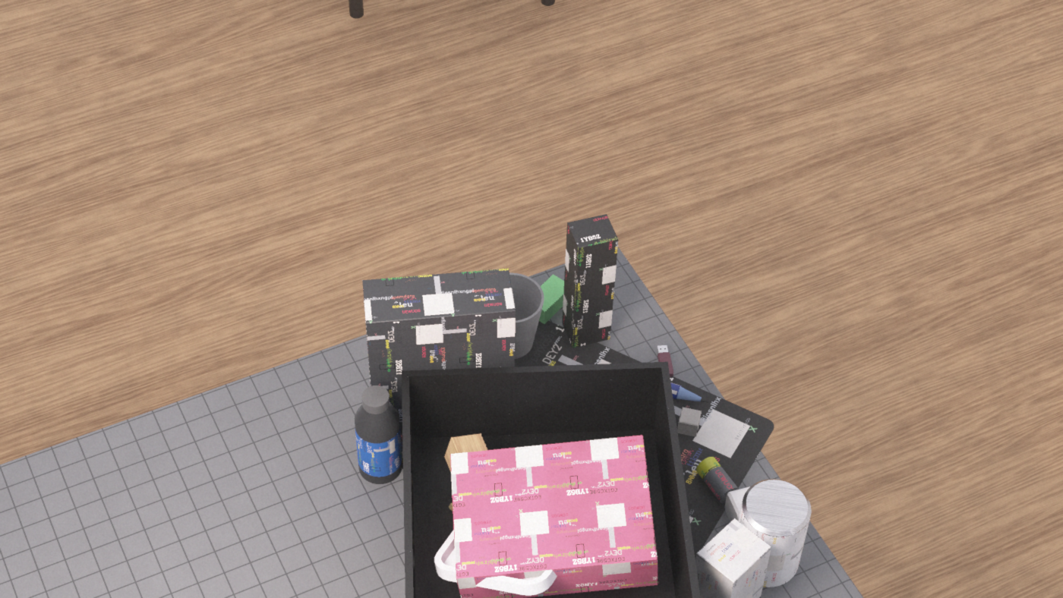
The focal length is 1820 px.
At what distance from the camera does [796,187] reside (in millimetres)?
3295

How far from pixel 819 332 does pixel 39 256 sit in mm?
1349

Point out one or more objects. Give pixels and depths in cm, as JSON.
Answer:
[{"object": "can", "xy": [777, 525], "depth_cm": 192.4}, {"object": "box", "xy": [554, 517], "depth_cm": 191.8}]

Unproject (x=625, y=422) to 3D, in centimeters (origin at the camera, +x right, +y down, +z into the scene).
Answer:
(10.9, 14.4, 212.0)

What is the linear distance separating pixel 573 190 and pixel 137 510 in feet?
4.603

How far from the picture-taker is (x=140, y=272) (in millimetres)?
3130

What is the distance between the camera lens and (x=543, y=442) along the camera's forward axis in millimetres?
2119

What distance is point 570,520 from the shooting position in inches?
75.35

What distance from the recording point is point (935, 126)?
3406 millimetres

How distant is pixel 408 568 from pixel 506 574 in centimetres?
10.2

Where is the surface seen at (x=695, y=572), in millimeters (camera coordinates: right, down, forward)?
(168, 282, 1871)

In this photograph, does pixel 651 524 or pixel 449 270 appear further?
pixel 449 270

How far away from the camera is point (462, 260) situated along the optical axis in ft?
10.378

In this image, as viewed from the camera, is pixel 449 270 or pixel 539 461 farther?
pixel 449 270

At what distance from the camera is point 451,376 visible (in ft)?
6.676

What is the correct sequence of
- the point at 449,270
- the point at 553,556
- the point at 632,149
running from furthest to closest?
the point at 632,149
the point at 449,270
the point at 553,556

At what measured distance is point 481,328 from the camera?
78.74 inches

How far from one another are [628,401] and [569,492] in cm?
19.3
